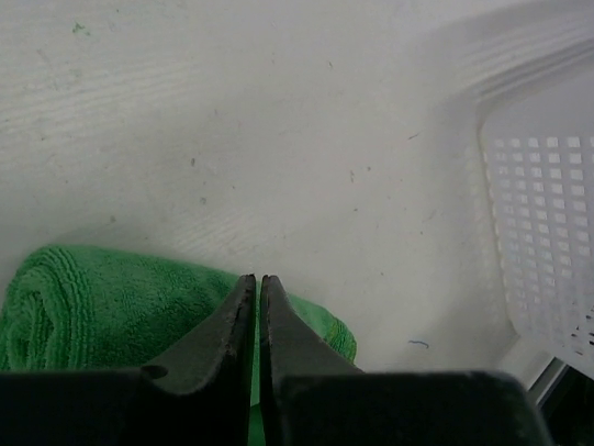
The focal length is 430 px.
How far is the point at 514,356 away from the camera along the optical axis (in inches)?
15.46

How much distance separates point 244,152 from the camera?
0.212m

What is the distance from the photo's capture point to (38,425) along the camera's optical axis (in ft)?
0.101

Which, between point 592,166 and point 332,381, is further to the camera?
point 592,166

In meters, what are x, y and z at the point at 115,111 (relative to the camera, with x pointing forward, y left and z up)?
(0.174, 0.076, 0.046)

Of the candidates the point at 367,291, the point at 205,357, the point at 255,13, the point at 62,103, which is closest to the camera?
the point at 205,357

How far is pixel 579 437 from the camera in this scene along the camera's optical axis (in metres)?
0.455

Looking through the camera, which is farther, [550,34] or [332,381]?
[550,34]

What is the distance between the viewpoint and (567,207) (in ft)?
0.925

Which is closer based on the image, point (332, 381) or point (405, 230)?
point (332, 381)

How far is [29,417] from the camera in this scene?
0.102 feet

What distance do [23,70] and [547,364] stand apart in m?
0.492

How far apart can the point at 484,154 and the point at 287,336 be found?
0.962 feet

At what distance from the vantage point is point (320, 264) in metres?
0.247

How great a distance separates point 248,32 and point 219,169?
0.071 meters

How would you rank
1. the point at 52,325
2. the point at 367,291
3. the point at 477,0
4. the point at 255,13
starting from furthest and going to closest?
the point at 477,0 > the point at 367,291 > the point at 255,13 > the point at 52,325

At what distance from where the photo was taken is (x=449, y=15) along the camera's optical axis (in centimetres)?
30.5

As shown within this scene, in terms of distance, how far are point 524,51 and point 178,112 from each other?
0.325 metres

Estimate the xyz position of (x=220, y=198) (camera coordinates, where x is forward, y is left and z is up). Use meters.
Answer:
(0.206, 0.037, 0.012)

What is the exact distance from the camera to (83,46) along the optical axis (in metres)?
0.165

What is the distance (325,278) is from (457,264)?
13.2 centimetres

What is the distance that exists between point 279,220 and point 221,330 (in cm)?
13.6

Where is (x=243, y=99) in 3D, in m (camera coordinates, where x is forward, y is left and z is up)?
(0.210, 0.027, 0.061)
